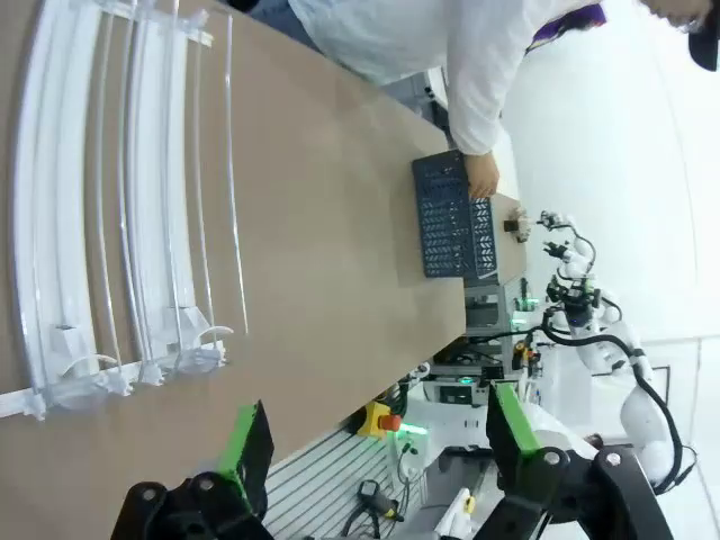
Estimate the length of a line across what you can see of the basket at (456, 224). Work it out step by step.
Real size ≈ 27.6 cm
Opposite edges: (447, 152), (461, 275)
Apparent size = √((461 − 447)² + (275 − 152)²) = 124 px
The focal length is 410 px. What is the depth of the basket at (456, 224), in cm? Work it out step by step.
Depth = focal length × real size / apparent size = 410 × 27.6 / 124 = 91.3 cm
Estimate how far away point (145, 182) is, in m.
0.335
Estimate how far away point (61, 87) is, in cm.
24.8
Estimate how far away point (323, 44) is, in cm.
65.5
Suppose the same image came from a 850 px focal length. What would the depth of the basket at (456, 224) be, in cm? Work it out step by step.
Depth = focal length × real size / apparent size = 850 × 27.6 / 124 = 189.2 cm
